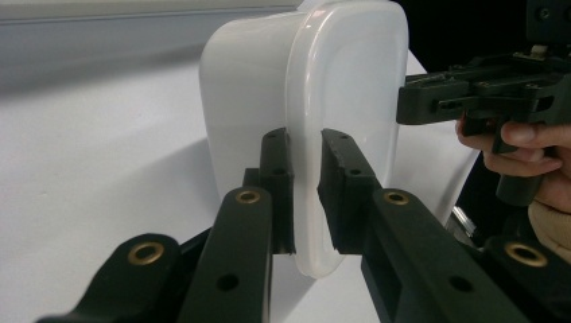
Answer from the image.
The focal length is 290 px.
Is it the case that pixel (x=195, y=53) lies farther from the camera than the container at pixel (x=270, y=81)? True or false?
True.
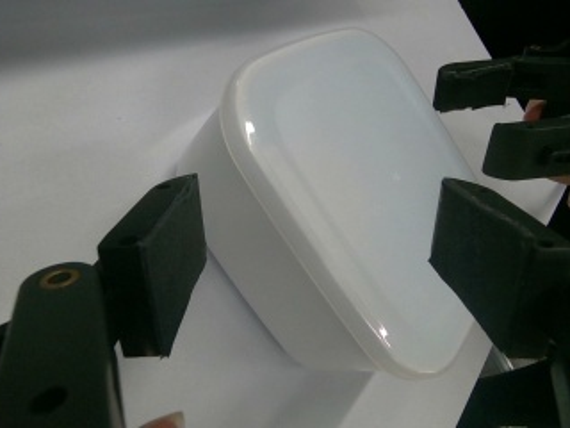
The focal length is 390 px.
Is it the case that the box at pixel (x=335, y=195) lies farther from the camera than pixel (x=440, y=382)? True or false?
False.
